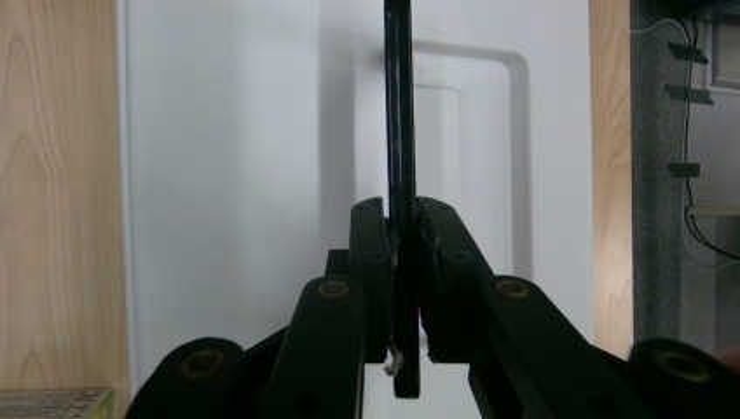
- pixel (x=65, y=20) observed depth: 22.9 centimeters
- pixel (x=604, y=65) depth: 34.6 centimeters
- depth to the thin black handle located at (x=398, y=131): 9.6 centimeters
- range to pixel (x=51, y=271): 22.8 centimeters
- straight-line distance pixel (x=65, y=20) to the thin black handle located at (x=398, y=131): 25.2 centimeters
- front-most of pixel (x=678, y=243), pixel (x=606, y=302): pixel (x=606, y=302)
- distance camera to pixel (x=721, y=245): 130.2 centimeters
